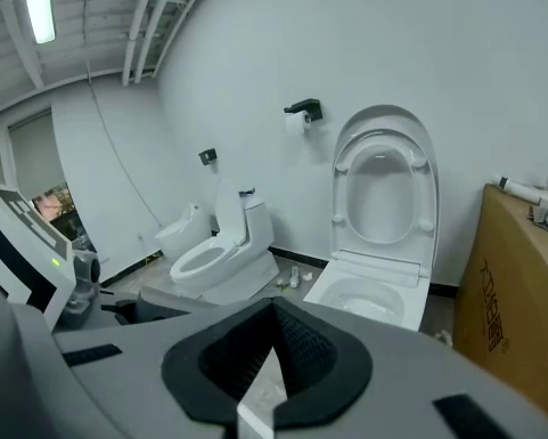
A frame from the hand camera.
Operator: Verify: the spot at pixel (424, 155) has smaller depth from the camera than the spot at pixel (371, 309). True or false?
Robot: True.
Operator: How much distance separates the camera from the spot at pixel (149, 178)?
Robot: Its depth is about 7.0 ft.
Operator: Quick one: the spot at pixel (162, 284) or the spot at pixel (264, 282), which is farther out from the camera?
Robot: The spot at pixel (162, 284) lies farther out.
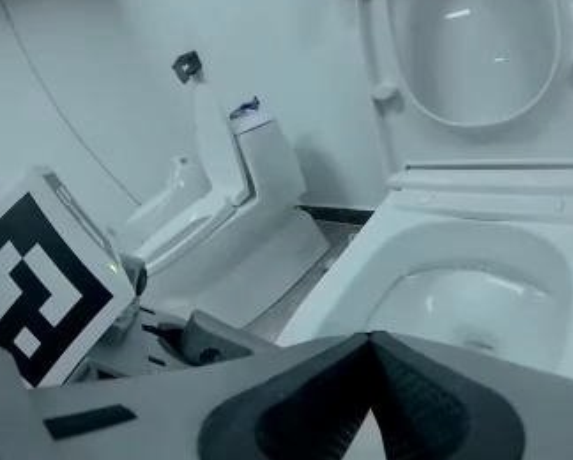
Operator: Verify: the spot at pixel (522, 291) has smaller depth from the camera than the spot at pixel (170, 367). True or false?
Robot: False.
Operator: How much distance separates the camera from the spot at pixel (460, 142)?
Robot: Its depth is about 1.1 ft.
Operator: Quick one: the spot at pixel (324, 138) or the spot at pixel (561, 195), which is farther out from the camera?
Robot: The spot at pixel (324, 138) lies farther out.
